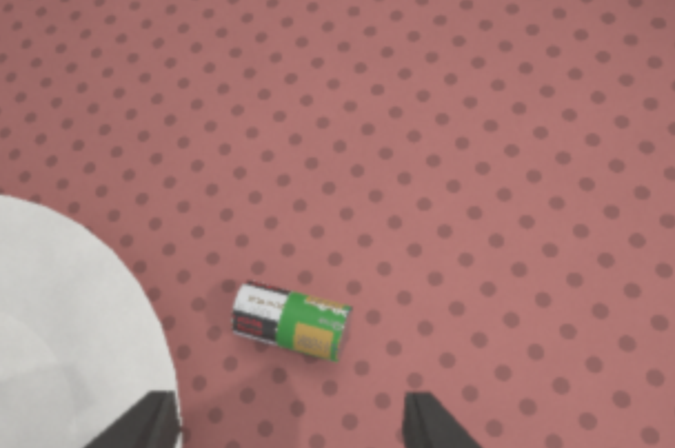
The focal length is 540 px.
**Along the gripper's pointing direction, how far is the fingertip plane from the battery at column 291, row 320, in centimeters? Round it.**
6 centimeters

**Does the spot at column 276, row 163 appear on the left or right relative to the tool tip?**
Left

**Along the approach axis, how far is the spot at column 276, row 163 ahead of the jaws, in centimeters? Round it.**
15 centimeters

